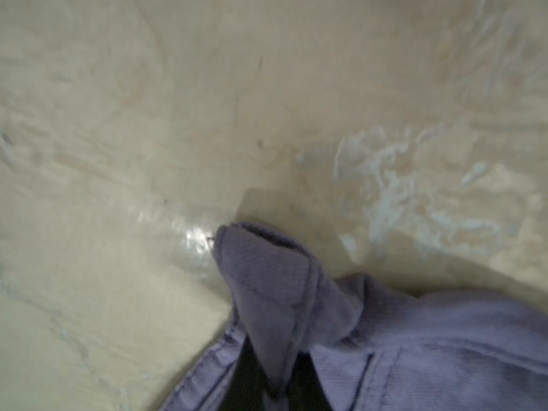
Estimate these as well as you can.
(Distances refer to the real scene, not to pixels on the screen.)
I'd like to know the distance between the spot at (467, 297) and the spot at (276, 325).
Somewhere around 68 mm.
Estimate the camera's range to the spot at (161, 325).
Looks like 100 mm.
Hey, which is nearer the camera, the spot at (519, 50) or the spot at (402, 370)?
It's the spot at (519, 50).
